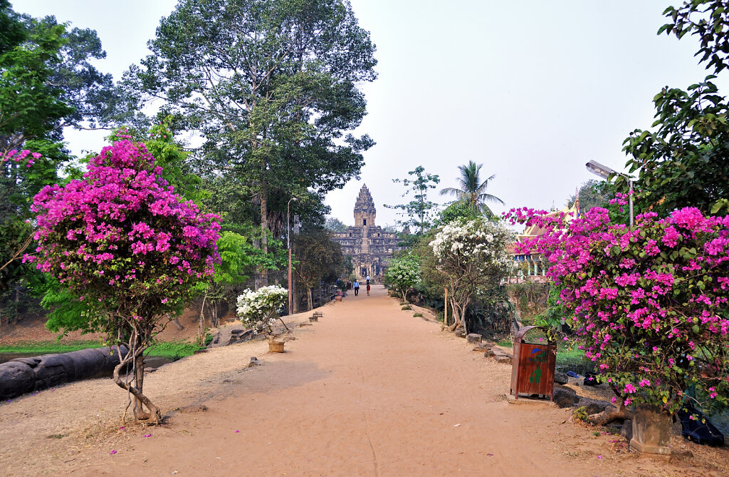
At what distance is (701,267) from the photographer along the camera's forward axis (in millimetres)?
3998

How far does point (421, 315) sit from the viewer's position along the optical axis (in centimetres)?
2158

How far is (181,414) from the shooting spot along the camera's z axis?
259 inches

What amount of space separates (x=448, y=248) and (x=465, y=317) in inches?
361

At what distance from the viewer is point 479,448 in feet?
17.1

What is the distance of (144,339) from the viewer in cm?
625

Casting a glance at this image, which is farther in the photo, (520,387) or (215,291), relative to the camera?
(215,291)

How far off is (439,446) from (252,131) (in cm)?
2058

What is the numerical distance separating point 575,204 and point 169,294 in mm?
25803

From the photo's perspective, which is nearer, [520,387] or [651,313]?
[651,313]

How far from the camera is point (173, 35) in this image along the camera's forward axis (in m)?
24.8

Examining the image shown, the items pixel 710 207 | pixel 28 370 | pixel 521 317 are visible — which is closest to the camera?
pixel 710 207

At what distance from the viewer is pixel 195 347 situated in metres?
18.0

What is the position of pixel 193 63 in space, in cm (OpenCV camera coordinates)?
(-987, -1006, 2627)

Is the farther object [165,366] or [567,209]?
[567,209]

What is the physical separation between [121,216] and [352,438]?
4.02m

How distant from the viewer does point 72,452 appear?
4.99 m

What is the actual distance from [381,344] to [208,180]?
15463mm

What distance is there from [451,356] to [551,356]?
16.7 ft

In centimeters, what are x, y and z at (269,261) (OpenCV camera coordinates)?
(-481, 115, 2303)

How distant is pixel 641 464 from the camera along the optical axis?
435 cm

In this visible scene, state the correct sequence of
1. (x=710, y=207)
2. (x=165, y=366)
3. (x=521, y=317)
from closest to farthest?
1. (x=710, y=207)
2. (x=165, y=366)
3. (x=521, y=317)

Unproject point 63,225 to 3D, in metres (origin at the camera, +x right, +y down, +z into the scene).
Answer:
(-3.79, -0.16, 5.72)
